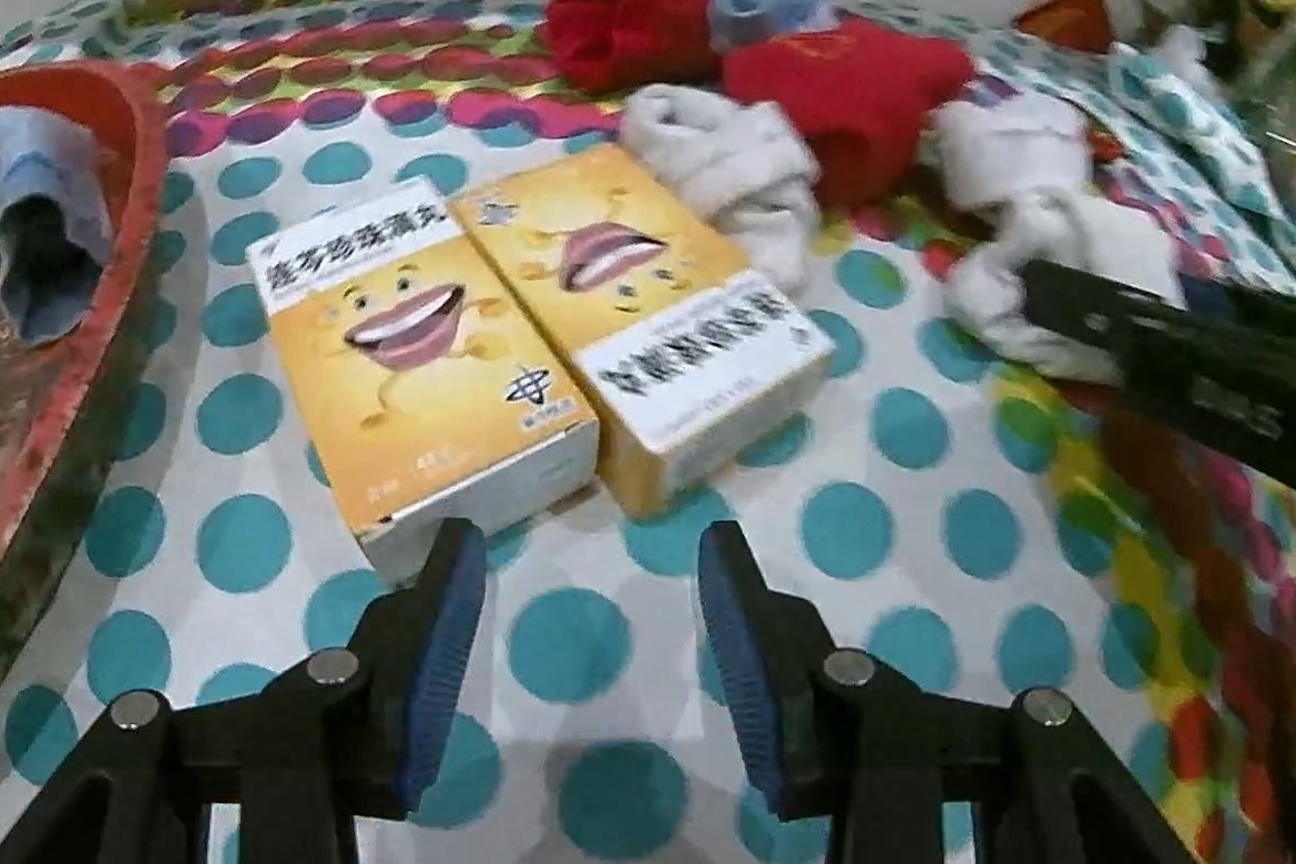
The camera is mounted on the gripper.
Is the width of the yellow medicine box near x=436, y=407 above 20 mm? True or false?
true
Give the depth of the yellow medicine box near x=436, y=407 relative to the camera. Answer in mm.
around 125 mm
